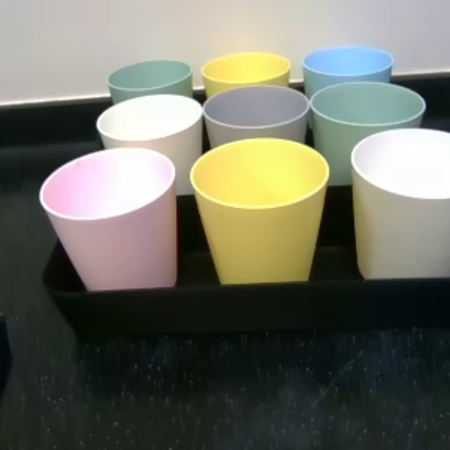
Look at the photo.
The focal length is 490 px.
1. Tell me the distance between the tray located at [268, 308] and the pink cup located at [112, 220].
10.1 centimetres
2. gripper aperture needed for the pink cup located at [112, 220]?
6.6 centimetres
3. Depth of the pink cup located at [112, 220] from the viewer?
24.3 centimetres
